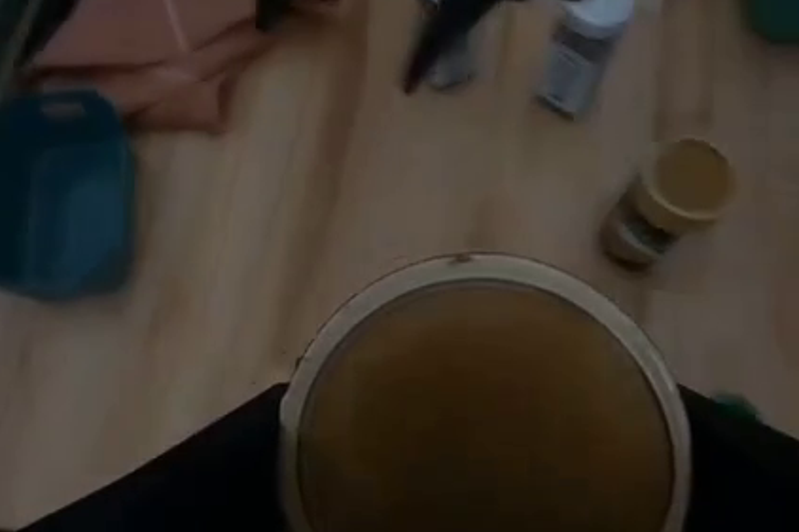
Q1. How long is it, the tan-lidded jar at pixel (678, 195)?
A1. 9.9 cm

Q2. Does the width of the tan-lidded jar at pixel (678, 195) exceed 2 cm?
A2. yes

Q3. What's the camera depth reading for the tan-lidded jar at pixel (678, 195)?
A3. 36.9 cm

